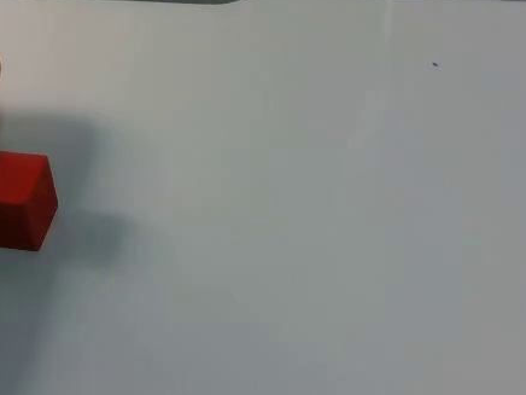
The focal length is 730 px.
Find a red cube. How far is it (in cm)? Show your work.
Location: (7, 199)
Endpoints: (3, 246), (12, 153)
Size in the image = sqrt((12 - 3)^2 + (246 - 153)^2) = 93 px
Physical size ≈ 6.5 cm
Depth = focal length * physical size / size in the image = 730 * 6.5 / 93 = 51.0 cm
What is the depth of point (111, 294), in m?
0.496
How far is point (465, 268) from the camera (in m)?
0.500
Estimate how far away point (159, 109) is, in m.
0.629
